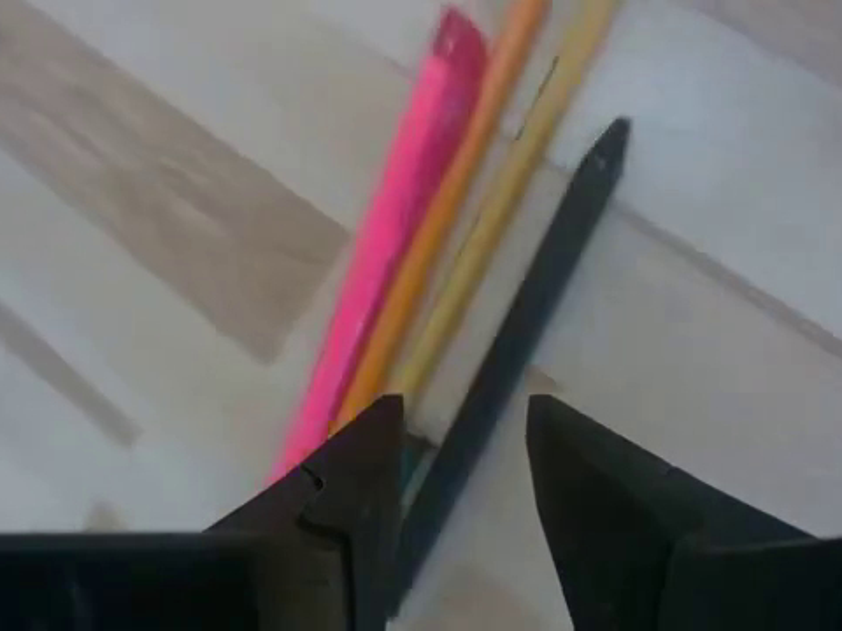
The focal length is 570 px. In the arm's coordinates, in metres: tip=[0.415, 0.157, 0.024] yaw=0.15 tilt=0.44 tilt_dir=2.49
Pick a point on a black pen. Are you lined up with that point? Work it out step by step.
Black pen: at (535, 297)
Going straight down, the gripper lands at: (497, 386)
Gap right in the image ≈ 0.010 m
Gap up in the image ≈ 0.023 m
Image right, in the arm's axes = (cos(yaw), sin(yaw)) = (cos(0.15), sin(0.15)) = (0.989, 0.149)
Image up, in the arm's axes = (-sin(yaw), cos(yaw)) = (-0.149, 0.989)
Move = gap right × image right + gap up × image up = 0.010 × (0.989, 0.149) + 0.023 × (-0.149, 0.989) = (0.006, 0.024) m
Goal = tip + move = (0.415, 0.157) + (0.006, 0.024) = (0.421, 0.181) m
Length of the move = √(0.006² + 0.024²) = 0.025 m
Lined up (within 0.02 m)? 0.025 ≥ 0.02, so no
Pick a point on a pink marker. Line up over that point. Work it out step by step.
Pink marker: at (386, 262)
Going straight down, the gripper lands at: (497, 386)
Gap right in the image ≈ -0.029 m
Gap up in the image ≈ 0.032 m
Image right, in the arm's axes = (cos(yaw), sin(yaw)) = (cos(0.15), sin(0.15)) = (0.989, 0.149)
Image up, in the arm's axes = (-sin(yaw), cos(yaw)) = (-0.149, 0.989)
Move = gap right × image right + gap up × image up = -0.029 × (0.989, 0.149) + 0.032 × (-0.149, 0.989) = (-0.033, 0.027) m
Goal = tip + move = (0.415, 0.157) + (-0.033, 0.027) = (0.382, 0.184) m
Length of the move = √((-0.033)² + 0.027²) = 0.043 m
Lined up to begin with (within 0.02 m)? 0.043 ≥ 0.02, so no
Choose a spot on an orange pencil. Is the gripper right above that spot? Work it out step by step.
Orange pencil: at (465, 176)
Going straight down, the gripper lands at: (497, 386)
Gap right in the image ≈ -0.009 m
Gap up in the image ≈ 0.053 m
Image right, in the arm's axes = (cos(yaw), sin(yaw)) = (cos(0.15), sin(0.15)) = (0.989, 0.149)
Image up, in the arm's axes = (-sin(yaw), cos(yaw)) = (-0.149, 0.989)
Move = gap right × image right + gap up × image up = -0.009 × (0.989, 0.149) + 0.053 × (-0.149, 0.989) = (-0.017, 0.051) m
Goal = tip + move = (0.415, 0.157) + (-0.017, 0.051) = (0.398, 0.208) m
Length of the move = √((-0.017)² + 0.051²) = 0.054 m
Lined up (within 0.02 m)? 0.054 ≥ 0.02, so no
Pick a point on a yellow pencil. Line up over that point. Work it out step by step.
Yellow pencil: at (527, 149)
Going straight down, the gripper lands at: (497, 386)
Gap right in the image ≈ 0.007 m
Gap up in the image ≈ 0.059 m
Image right, in the arm's axes = (cos(yaw), sin(yaw)) = (cos(0.15), sin(0.15)) = (0.989, 0.149)
Image up, in the arm's axes = (-sin(yaw), cos(yaw)) = (-0.149, 0.989)
Move = gap right × image right + gap up × image up = 0.007 × (0.989, 0.149) + 0.059 × (-0.149, 0.989) = (-0.002, 0.059) m
Goal = tip + move = (0.415, 0.157) + (-0.002, 0.059) = (0.413, 0.216) m
Length of the move = √((-0.002)² + 0.059²) = 0.059 m
Lined up to begin with (within 0.02 m)? 0.059 ≥ 0.02, so no
